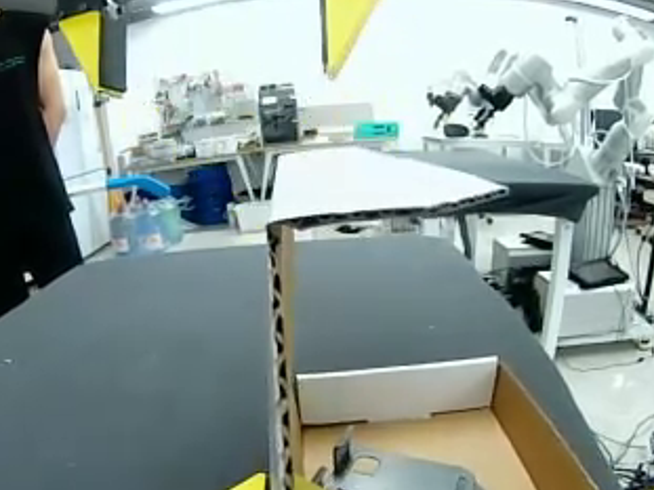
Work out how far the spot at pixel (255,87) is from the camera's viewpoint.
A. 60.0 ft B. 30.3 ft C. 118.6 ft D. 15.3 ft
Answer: D.
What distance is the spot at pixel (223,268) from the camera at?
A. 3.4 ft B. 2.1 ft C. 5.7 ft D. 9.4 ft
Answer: B.
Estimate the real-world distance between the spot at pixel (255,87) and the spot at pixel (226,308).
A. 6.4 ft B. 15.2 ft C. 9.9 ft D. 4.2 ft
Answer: B.
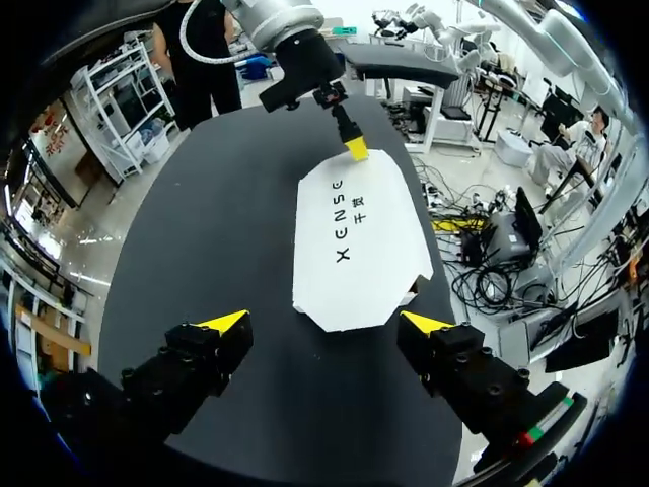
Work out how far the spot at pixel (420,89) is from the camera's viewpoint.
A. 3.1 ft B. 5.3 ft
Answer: B.
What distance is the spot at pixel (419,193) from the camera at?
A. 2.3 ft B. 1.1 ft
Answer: B.
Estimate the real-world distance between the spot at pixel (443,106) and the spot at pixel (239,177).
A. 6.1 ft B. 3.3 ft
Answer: A.
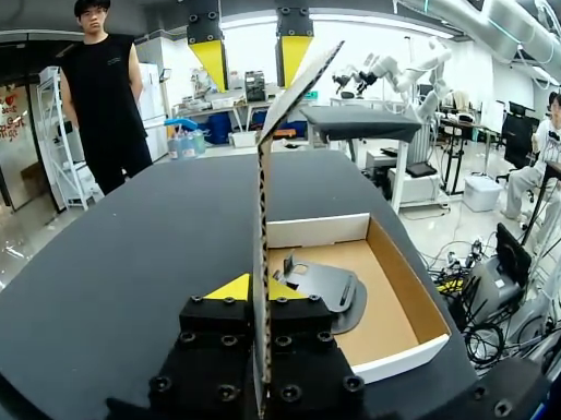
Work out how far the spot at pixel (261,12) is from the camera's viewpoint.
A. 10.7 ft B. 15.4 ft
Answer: A.
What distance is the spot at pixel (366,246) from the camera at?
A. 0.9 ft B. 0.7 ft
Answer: A.
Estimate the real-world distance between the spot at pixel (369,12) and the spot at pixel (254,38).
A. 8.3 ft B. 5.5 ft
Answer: A.
